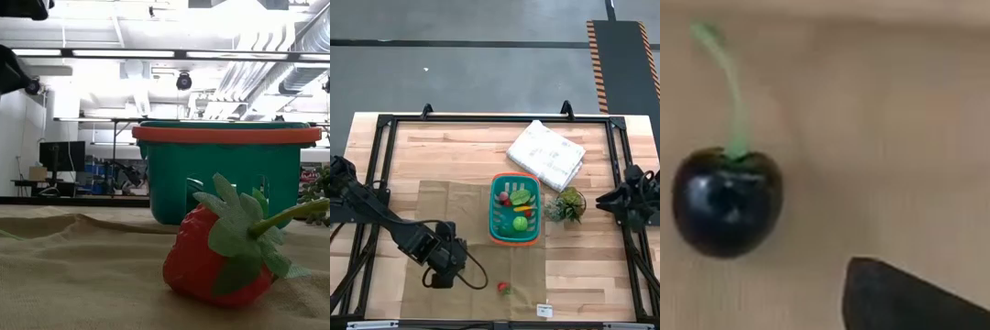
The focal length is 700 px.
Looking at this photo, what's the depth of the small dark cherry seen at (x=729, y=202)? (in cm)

14.9 cm

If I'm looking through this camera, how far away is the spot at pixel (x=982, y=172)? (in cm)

18.0 cm

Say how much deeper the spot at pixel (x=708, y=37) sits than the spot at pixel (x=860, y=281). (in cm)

5.2 cm

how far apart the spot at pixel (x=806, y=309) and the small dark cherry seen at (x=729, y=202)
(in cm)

3.5 cm

